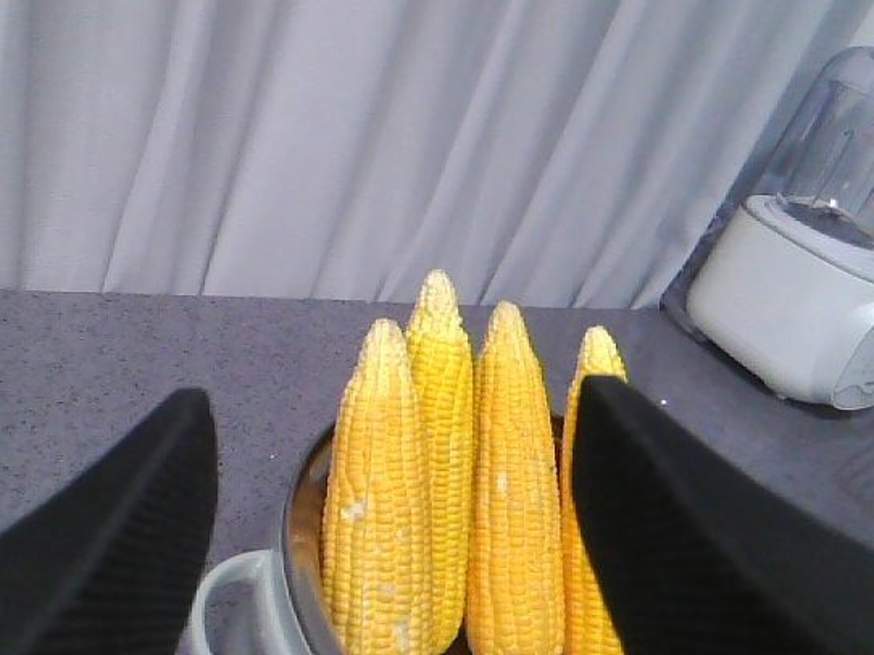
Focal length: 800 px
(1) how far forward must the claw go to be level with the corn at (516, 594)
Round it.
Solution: 19 cm.
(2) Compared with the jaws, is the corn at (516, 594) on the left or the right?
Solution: Right.
